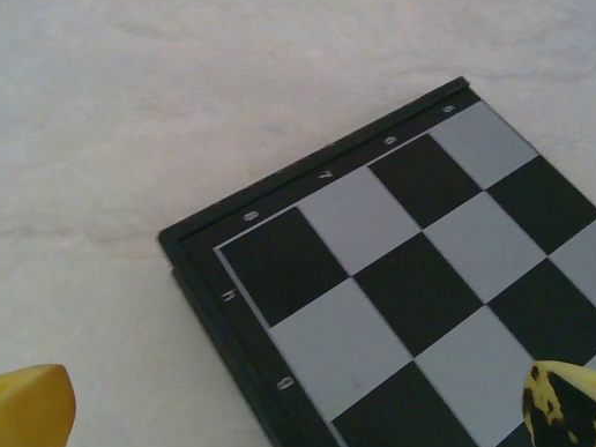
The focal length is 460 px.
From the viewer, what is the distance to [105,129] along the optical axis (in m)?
0.259

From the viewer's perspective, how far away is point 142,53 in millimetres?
288

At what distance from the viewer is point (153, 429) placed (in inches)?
7.56

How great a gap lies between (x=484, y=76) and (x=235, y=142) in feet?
0.576

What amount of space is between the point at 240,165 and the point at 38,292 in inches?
4.73

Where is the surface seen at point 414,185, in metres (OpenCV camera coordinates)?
(0.054, -0.018, 0.211)

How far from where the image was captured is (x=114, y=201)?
0.783ft

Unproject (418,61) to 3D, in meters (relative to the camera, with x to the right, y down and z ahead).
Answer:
(0.082, -0.109, 0.305)

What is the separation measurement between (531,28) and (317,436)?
1.061 ft

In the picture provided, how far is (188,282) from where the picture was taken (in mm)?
182

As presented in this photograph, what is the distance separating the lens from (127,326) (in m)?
0.210

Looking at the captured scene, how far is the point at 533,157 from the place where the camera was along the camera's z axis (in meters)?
0.224

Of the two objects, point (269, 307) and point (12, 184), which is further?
point (12, 184)

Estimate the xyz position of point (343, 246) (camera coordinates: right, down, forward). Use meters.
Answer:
(0.019, 0.010, 0.193)

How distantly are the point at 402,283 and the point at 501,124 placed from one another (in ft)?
0.352

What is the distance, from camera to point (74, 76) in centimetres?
27.4

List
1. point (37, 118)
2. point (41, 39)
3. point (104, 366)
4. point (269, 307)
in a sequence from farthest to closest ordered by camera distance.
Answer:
1. point (41, 39)
2. point (37, 118)
3. point (104, 366)
4. point (269, 307)

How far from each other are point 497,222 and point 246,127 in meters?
0.147

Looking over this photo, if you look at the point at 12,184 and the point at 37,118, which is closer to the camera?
the point at 12,184

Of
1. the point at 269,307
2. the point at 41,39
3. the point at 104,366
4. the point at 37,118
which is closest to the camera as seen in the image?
the point at 269,307

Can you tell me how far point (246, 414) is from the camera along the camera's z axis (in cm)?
19.8

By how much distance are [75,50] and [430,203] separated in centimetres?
23.9

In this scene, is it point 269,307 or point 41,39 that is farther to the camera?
point 41,39
